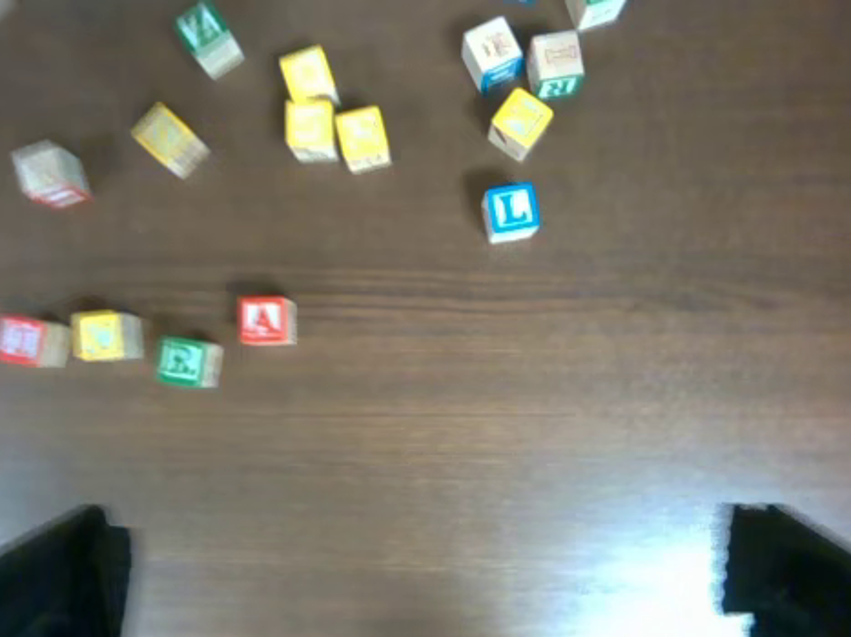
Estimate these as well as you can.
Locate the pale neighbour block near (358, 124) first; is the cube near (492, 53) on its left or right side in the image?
Right.

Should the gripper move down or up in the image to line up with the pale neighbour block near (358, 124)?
Up.

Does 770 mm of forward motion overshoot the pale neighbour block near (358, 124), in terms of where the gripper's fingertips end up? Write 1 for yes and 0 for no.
1

